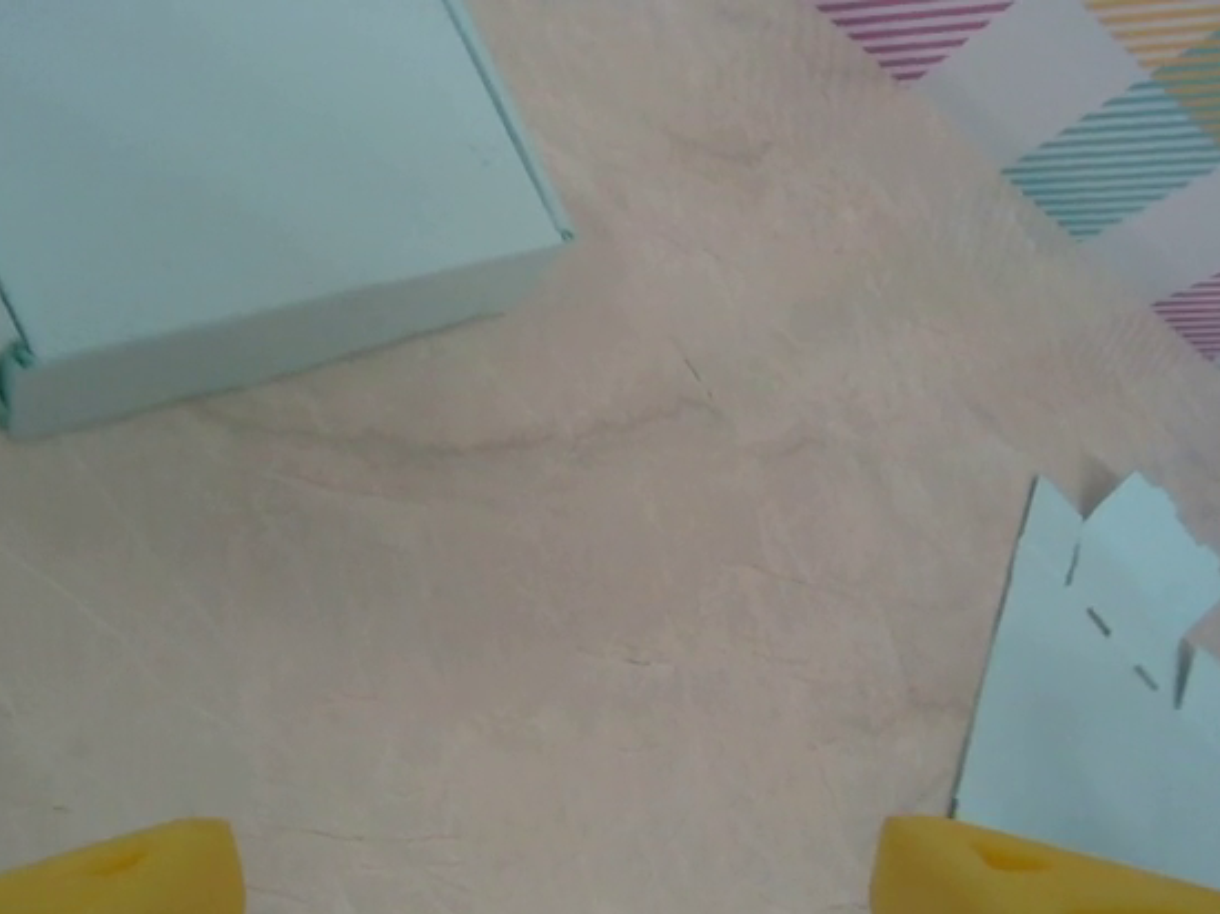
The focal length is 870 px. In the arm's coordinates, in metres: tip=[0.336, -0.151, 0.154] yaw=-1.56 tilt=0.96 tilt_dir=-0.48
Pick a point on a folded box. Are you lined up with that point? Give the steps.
Folded box: at (229, 200)
Spot straight below the gripper: (222, 863)
Gap right in the image: about -0.026 m
Gap up in the image: about 0.141 m
Image right, in the arm's axes = (cos(yaw), sin(yaw)) = (cos(-1.56), sin(-1.56)) = (0.011, -1.000)
Image up, in the arm's axes = (-sin(yaw), cos(yaw)) = (1.000, 0.011)
Move = gap right * image right + gap up * image up = -0.026 * (0.011, -1.000) + 0.141 * (1.000, 0.011) = (0.141, 0.028) m
Target = tip + move = (0.336, -0.151) + (0.141, 0.028) = (0.477, -0.123) m
Distance to move = sqrt(0.141^2 + 0.028^2) = 0.144 m
Lined up (within 0.02 m)? 0.144 >= 0.02, so no
